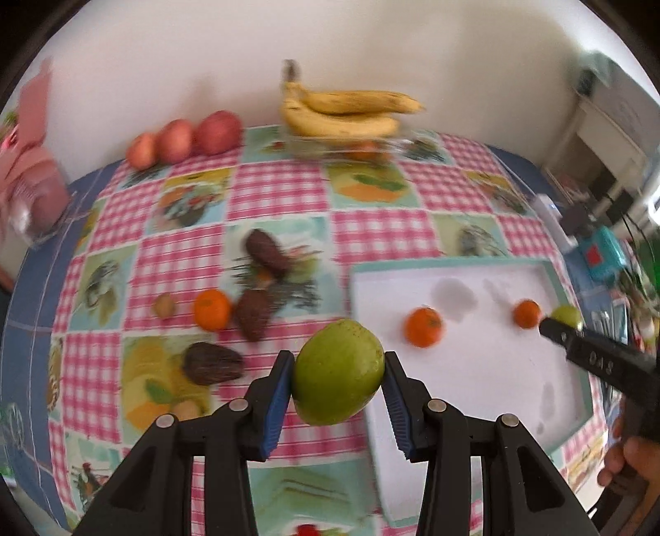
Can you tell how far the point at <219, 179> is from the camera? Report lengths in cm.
30.4 cm
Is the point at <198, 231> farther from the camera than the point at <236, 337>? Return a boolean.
true
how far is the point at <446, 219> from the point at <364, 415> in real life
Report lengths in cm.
24.8 cm
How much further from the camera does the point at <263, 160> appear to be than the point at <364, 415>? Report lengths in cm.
13.8 cm
